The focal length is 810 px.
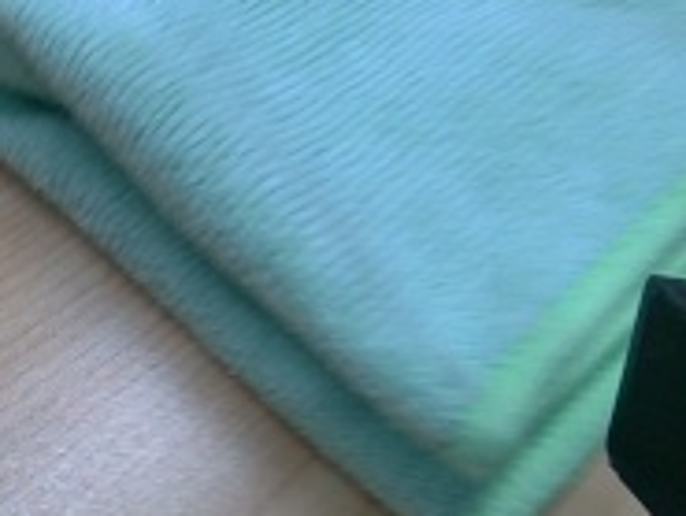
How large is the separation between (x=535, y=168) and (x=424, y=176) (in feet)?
0.068

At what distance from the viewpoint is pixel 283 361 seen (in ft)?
0.411

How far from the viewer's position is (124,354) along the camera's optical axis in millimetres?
127

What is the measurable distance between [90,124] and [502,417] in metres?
0.076

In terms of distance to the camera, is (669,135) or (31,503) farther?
(669,135)

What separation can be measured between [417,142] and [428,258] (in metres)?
0.023

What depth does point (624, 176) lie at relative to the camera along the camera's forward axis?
14.9 centimetres

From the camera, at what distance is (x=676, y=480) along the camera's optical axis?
3.46 inches

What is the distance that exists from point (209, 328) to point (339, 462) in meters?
0.029

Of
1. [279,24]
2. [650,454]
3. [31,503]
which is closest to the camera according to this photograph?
[650,454]

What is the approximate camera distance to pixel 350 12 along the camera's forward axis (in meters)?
0.149

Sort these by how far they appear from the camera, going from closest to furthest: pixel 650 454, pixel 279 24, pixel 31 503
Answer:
pixel 650 454
pixel 31 503
pixel 279 24

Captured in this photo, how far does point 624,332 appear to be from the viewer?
0.132m

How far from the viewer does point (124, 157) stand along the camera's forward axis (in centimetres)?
12.4

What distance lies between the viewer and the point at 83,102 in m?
0.123

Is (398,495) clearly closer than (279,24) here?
Yes

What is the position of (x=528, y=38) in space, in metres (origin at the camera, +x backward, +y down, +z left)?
(-0.160, -0.039, -0.032)

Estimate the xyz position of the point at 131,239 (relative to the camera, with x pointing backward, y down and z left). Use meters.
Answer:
(-0.130, -0.003, 0.035)

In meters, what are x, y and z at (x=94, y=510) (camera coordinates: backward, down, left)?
(-0.113, 0.038, 0.037)

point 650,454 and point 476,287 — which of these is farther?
point 476,287

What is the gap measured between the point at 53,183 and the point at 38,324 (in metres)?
0.025

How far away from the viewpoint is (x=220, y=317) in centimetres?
12.7
